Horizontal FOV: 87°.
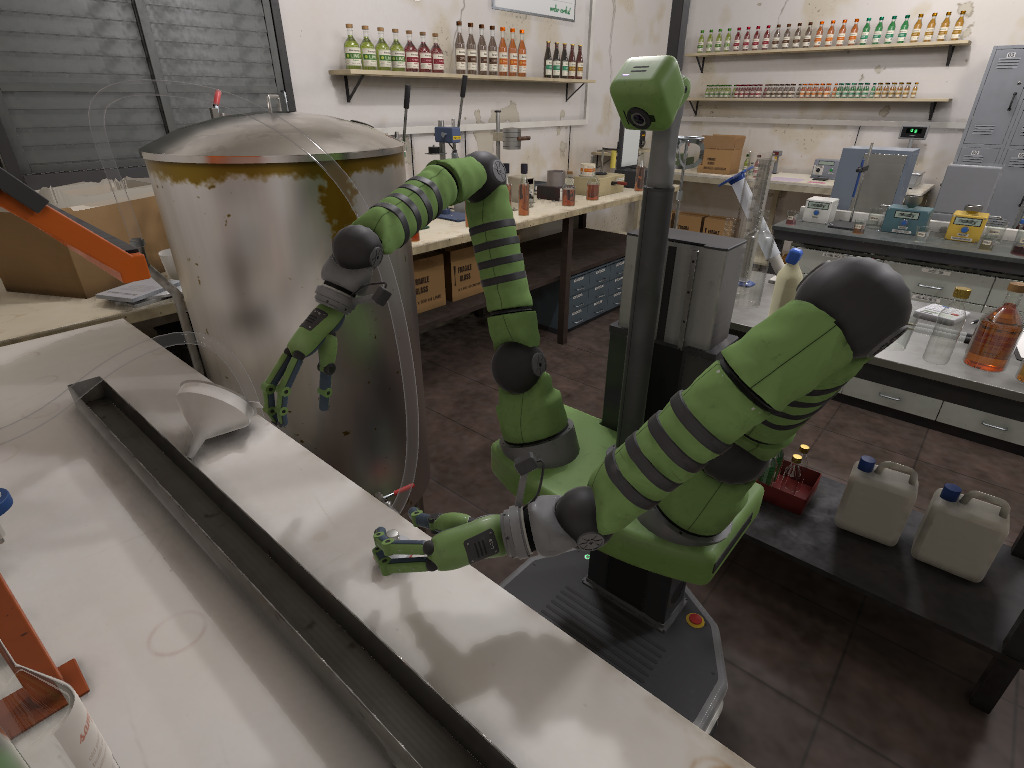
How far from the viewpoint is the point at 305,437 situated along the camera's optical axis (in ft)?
4.690

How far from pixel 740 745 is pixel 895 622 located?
0.742m

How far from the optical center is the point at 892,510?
5.539ft

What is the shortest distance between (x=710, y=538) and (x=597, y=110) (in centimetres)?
452.2

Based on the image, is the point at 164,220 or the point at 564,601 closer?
the point at 164,220

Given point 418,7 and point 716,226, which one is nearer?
point 418,7

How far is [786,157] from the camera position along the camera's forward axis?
16.147ft

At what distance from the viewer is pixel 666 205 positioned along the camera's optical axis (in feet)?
3.029

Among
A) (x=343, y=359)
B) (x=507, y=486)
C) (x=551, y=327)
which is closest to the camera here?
(x=507, y=486)

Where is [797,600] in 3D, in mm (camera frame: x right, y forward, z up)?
(959, 1830, -727)

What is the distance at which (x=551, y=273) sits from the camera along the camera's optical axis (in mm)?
3630

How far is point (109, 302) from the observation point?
1774 mm

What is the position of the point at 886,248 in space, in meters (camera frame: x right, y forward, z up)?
(1.787, 2.600, 0.647)

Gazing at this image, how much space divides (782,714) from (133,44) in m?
3.303

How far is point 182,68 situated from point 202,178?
5.591 feet

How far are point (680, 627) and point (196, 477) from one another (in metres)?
1.203

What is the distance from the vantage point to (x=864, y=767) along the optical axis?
137.3cm

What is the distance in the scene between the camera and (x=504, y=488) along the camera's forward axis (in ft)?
7.718

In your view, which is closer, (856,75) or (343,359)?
(343,359)

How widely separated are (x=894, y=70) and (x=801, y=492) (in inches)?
161.06

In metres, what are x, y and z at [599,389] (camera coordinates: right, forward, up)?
(0.507, 3.156, -0.032)

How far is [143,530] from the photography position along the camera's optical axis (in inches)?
33.06

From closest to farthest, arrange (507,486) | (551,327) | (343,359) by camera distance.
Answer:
(507,486) → (343,359) → (551,327)
